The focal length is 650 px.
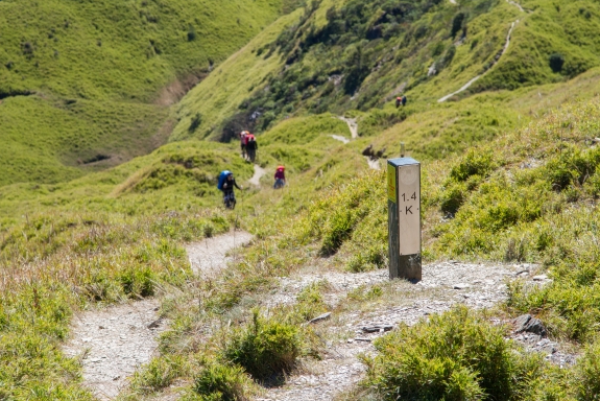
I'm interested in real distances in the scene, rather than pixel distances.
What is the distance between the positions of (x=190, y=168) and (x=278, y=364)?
2667 cm

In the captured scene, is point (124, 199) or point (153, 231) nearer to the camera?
point (153, 231)

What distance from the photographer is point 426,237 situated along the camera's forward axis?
39.1 ft

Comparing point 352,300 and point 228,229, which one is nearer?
point 352,300

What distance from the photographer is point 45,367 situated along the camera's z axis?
755cm

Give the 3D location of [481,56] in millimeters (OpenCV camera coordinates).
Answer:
(16125, -12742, 57263)

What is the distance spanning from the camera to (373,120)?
4653cm

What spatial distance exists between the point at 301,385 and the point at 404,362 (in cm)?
136

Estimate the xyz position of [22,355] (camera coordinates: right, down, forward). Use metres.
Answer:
(-3.28, 1.83, 7.63)

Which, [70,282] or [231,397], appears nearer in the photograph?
[231,397]

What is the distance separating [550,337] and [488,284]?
1.68m

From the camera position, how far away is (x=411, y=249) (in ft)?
29.4

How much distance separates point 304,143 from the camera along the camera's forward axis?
1851 inches

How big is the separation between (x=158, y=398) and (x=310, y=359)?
1.68 m

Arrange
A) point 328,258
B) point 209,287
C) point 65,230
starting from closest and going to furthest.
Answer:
point 209,287 < point 328,258 < point 65,230

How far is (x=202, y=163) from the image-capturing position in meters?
33.1

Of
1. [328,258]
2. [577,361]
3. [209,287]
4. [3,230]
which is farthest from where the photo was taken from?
[3,230]

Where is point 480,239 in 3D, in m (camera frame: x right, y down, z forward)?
(2.97, 0.64, 10.60)

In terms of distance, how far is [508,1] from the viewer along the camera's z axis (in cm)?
7035

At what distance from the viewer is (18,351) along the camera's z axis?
7.67 meters

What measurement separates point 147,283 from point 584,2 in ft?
206

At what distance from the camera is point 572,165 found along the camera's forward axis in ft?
38.9

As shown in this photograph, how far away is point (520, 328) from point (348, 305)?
2465 millimetres
